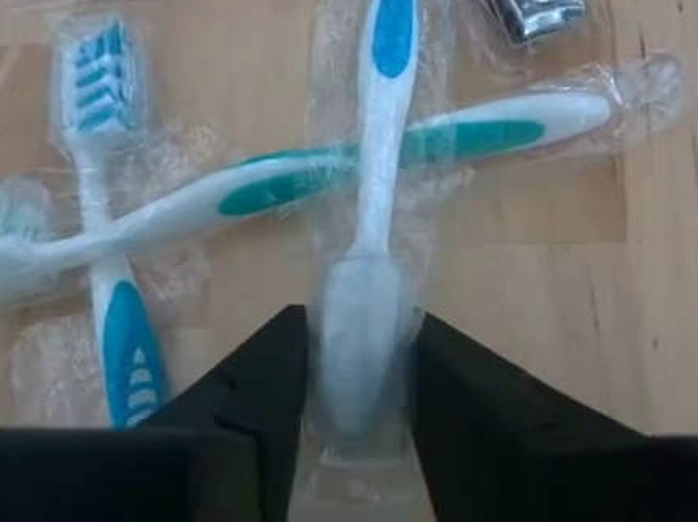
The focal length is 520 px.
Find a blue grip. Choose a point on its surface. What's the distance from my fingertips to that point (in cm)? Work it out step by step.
Where the fingertips would meet: at (363, 324), depth ≈ 10.9 cm
Blue grip: at (135, 384), depth ≈ 10.6 cm
Forward = object depth - fingertip depth = 10.6 - 10.9 = -0.3 cm
Right of the fingertips ≈ -4.6 cm
Down from the fingertips ≈ 1.2 cm
Distance = sqrt(forward^2 + right^2 + down^2) = sqrt((-0.3)^2 + (-4.6)^2 + 1.2^2) = 4.8 cm
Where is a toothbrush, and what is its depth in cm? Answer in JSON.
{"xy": [100, 82], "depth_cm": 12.2}
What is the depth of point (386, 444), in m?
0.10
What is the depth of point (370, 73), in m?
0.11
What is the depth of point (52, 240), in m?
0.11
